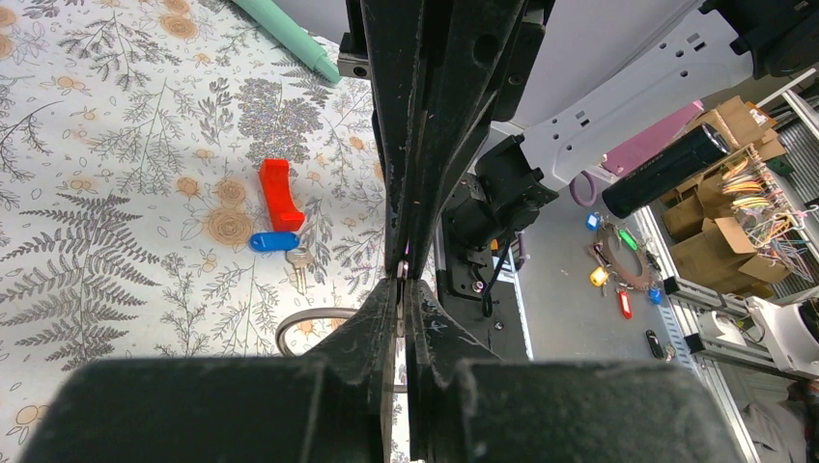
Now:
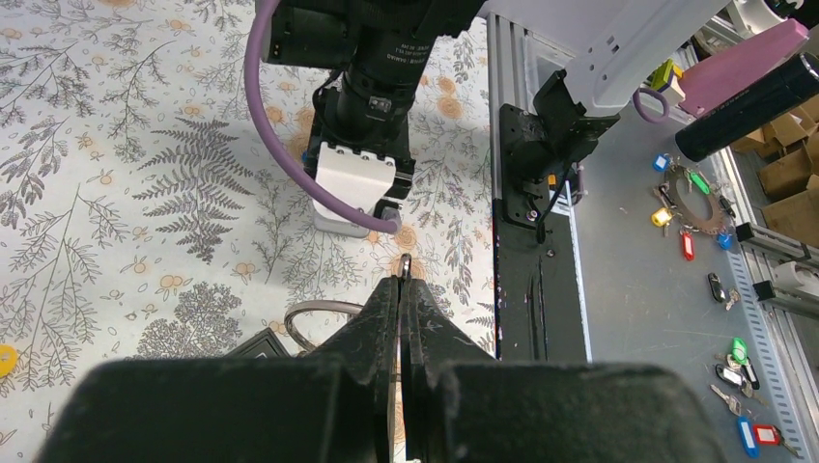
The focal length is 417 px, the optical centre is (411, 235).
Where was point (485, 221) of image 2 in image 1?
hidden
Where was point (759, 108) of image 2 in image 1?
[673, 171]
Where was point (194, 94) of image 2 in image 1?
[85, 164]
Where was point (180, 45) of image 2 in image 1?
[69, 107]
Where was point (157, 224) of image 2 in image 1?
[19, 335]
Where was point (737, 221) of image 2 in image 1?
[663, 274]
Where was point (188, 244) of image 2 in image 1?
[65, 358]
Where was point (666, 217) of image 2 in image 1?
[603, 276]
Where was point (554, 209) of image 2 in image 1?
[500, 277]
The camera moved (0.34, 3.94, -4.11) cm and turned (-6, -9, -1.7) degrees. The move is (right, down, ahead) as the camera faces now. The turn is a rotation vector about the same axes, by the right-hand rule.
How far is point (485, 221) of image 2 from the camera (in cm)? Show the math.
Match in image 1: hidden, so can't triangulate
Depth by eye: about 51.6 cm
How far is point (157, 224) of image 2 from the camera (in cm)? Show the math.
Match in image 1: (19, 335)
Lens distortion: small
Without the rotation = (19, 335) rotated by (6, 9, 1.7) degrees = (131, 272)
Shift in y = 272 - 224 = 48 px
Pixels from centre = 272 - 235 = 37 px
Depth = (focal length * move down - pixels from centre * move ahead) / shift = (417 * 3.94 - 37 * (-4.11)) / 48 = (1642.98 - (-152.07)) / 48 = 1795.05 / 48 = 37.4 cm
